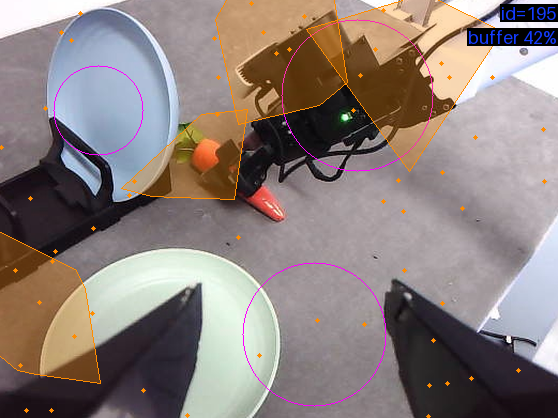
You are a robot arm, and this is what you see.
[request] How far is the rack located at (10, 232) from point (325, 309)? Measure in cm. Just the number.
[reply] 32.5
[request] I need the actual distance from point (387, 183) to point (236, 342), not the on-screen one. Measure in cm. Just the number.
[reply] 29.6
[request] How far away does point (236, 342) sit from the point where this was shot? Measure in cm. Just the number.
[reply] 45.4
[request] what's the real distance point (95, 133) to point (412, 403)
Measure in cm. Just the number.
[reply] 52.0
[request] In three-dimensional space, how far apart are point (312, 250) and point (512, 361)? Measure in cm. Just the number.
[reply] 45.7
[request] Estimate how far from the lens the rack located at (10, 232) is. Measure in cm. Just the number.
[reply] 49.9
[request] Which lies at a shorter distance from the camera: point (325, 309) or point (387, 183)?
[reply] point (325, 309)
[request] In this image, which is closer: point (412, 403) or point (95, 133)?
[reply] point (412, 403)
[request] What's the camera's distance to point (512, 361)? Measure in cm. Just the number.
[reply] 8.7
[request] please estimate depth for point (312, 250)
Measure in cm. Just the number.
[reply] 54.3
